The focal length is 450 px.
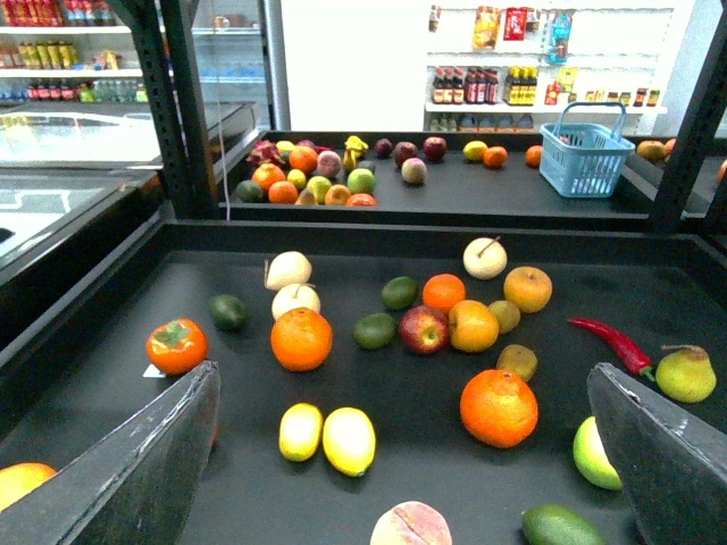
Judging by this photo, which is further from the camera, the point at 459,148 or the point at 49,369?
the point at 459,148

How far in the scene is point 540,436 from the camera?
0.604 metres

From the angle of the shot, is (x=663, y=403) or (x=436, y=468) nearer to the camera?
(x=663, y=403)

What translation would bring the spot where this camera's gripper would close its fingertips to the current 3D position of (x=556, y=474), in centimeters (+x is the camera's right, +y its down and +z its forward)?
(23.0, 22.1, 45.6)

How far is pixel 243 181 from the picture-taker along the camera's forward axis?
1.431 meters

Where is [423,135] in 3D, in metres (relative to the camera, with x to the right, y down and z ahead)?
(0.229, -0.550, 1.741)

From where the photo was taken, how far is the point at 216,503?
53.4 cm

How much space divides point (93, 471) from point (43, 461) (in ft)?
2.196

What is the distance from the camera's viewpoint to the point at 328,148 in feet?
5.721

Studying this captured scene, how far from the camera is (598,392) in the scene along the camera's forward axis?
9.8 cm

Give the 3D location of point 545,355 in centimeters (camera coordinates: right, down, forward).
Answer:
(29.9, 12.8, 74.1)

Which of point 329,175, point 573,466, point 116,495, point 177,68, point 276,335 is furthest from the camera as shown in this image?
point 329,175

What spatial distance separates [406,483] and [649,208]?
1004 millimetres

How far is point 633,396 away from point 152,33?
989 mm

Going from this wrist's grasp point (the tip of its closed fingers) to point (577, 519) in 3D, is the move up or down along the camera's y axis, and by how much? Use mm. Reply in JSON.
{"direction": "down", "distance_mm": 225}

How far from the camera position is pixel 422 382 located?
0.694 metres

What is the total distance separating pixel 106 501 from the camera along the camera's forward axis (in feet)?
0.209

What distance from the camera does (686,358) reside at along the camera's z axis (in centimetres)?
63.3

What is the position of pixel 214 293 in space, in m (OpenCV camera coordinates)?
(-0.301, 0.031, 0.909)

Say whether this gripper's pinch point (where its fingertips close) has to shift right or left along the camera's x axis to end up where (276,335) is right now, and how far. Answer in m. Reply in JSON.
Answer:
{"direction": "left", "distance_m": 0.142}

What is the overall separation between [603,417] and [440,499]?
19.55 inches

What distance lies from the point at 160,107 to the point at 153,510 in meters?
0.989

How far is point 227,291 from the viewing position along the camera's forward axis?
0.917m

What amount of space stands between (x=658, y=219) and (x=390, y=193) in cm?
70.1

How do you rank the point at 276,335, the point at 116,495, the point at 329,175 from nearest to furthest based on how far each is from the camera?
the point at 116,495, the point at 276,335, the point at 329,175

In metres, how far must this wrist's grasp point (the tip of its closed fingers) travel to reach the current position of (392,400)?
0.586

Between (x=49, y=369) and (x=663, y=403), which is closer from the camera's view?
(x=663, y=403)
